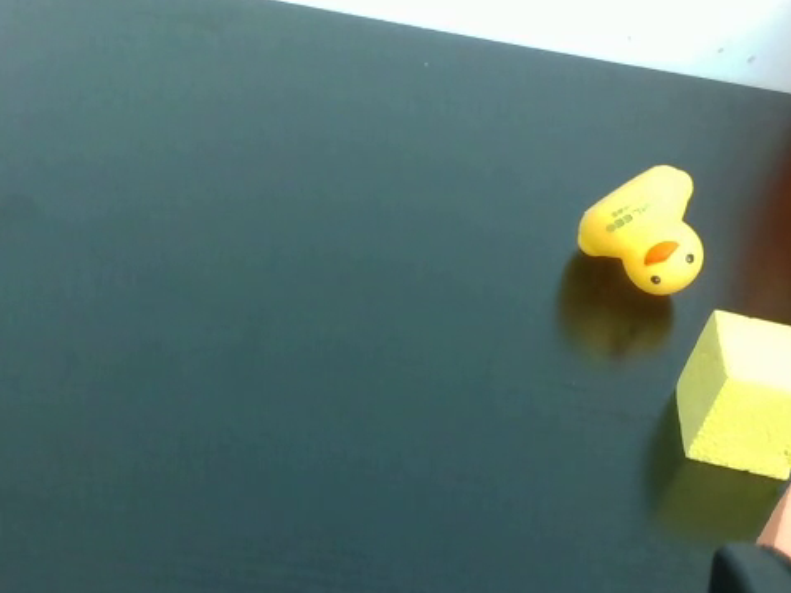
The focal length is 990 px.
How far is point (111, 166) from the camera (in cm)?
40.1
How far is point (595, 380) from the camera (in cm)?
35.2
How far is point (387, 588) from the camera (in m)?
0.27
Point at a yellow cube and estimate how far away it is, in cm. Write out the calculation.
Location: (757, 384)
Opposite edges: (741, 470), (774, 323)
Size in the image = sqrt((774 - 741)**2 + (470 - 323)**2) = 151 px
Physical size ~ 4.9 cm
Distance = focal length * physical size / size in the image = 990 * 4.9 / 151 = 32.1 cm
